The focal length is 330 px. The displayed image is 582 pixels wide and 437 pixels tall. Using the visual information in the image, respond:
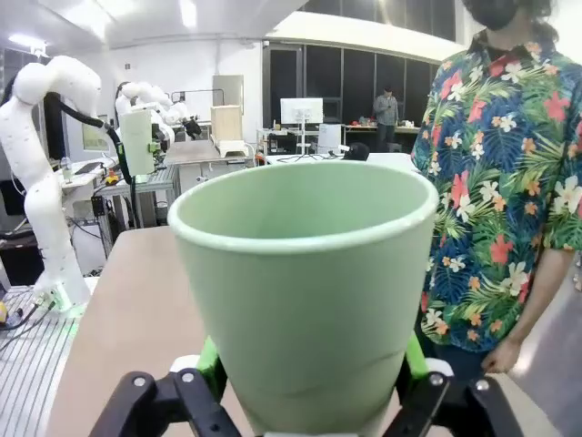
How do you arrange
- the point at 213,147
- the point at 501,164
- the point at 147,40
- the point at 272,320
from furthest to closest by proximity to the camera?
the point at 147,40 > the point at 213,147 > the point at 501,164 > the point at 272,320

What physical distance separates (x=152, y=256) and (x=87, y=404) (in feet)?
1.762

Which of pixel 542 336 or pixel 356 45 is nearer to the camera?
pixel 542 336

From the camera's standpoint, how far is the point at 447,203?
63.3 centimetres

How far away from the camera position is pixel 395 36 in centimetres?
562.2

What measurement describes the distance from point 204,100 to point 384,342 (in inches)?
247.74

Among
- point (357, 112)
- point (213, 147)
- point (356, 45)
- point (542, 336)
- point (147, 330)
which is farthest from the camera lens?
point (357, 112)

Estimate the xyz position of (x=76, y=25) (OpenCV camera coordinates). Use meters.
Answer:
(-3.025, -2.860, 3.263)

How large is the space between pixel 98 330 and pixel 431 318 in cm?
71.7

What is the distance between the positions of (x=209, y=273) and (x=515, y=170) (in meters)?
0.591

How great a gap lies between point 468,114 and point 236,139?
2082 mm

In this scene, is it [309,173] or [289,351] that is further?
[309,173]

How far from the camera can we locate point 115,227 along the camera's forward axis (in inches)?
100.59

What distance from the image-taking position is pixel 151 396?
0.085 meters

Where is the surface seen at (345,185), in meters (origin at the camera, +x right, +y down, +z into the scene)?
(0.020, -0.016, 0.120)

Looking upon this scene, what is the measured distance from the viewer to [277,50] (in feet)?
18.312

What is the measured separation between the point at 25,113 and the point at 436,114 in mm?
1035

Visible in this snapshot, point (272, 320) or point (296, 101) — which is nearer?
point (272, 320)

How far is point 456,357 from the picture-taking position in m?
0.648

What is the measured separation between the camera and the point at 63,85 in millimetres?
689

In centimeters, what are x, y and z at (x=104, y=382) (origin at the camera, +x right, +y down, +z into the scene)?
(-32.4, 26.6, 46.0)

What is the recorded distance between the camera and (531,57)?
437mm

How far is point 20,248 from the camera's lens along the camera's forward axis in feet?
5.612
